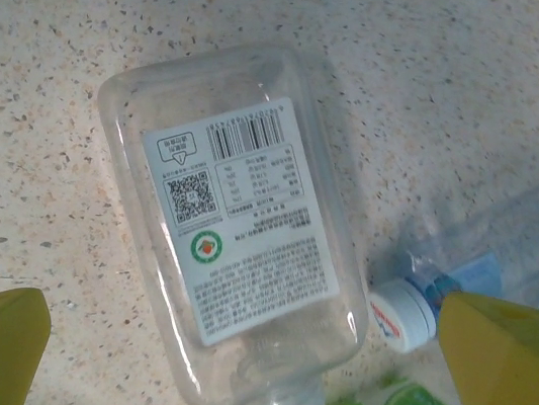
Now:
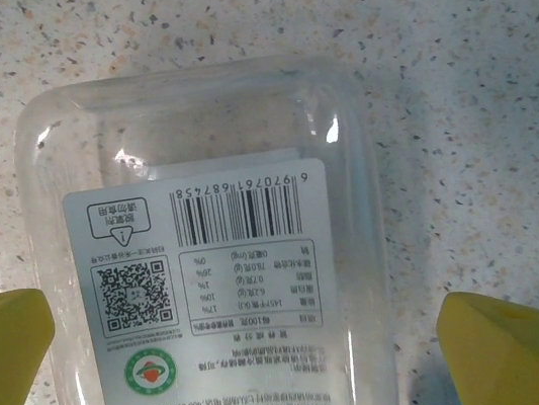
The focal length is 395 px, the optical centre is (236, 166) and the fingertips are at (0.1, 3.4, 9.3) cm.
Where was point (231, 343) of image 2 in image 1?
[252, 219]
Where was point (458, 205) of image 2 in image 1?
[377, 136]
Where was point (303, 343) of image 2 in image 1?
[294, 209]
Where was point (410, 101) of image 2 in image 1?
[333, 69]
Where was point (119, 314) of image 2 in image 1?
[183, 210]
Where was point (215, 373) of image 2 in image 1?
[245, 240]
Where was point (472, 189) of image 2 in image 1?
[384, 125]
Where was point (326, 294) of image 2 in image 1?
[303, 175]
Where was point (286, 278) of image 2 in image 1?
[279, 170]
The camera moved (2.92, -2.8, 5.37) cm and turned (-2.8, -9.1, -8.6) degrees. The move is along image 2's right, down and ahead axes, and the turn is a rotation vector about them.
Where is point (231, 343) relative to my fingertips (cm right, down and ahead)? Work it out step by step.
In image 1: (252, 219)
Lens distortion: small
Corrected for the turn = (252, 219) rotated by (2.8, 9.1, 8.6) degrees = (308, 207)
Disparity in y = 207 - 343 = -136 px
Pixels from centre = 207 - 166 = 41 px
Depth = (focal length · move down - pixels from centre · move ahead) / disparity = (395 · (-2.8) - 41 · 5.37) / (-136) = (-1106 - 220.17) / (-136) = -1326.17 / (-136) = 9.8 cm
Right of the camera = (x - centre x) · depth / focal length = (231 - 236) · 9.8 / 395 = -0.1 cm
Down from the camera = (y - centre y) · depth / focal length = (343 - 166) · 9.8 / 395 = 4.4 cm
From the fingertips = (right, down, depth) - fingertips = (-0.1, 4.4, 9.8) - (0.1, 3.4, 9.3) = (-0.2, 1.0, 0.5) cm
Between the fingers? maybe
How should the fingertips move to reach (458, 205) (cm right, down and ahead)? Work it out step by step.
In image 1: (377, 136)
Lens distortion: small
Corrected for the turn = (377, 136) rotated by (2.8, 9.1, 8.6) degrees = (458, 142)
Disparity in y = 142 - 205 = -63 px
Pixels from centre = 142 - 166 = -24 px
Depth = (focal length · move down - pixels from centre · move ahead) / disparity = (395 · (-2.8) - (-24) · 5.37) / (-63) = (-1106 - (-128.88)) / (-63) = -977.12 / (-63) = 15.5 cm
Right of the camera = (x - centre x) · depth / focal length = (458 - 236) · 15.5 / 395 = 8.7 cm
Down from the camera = (y - centre y) · depth / focal length = (205 - 166) · 15.5 / 395 = 1.5 cm
From the fingertips = (right, down, depth) - fingertips = (8.7, 1.5, 15.5) - (0.1, 3.4, 9.3) = (8.6, -1.9, 6.2) cm
Between the fingers? no
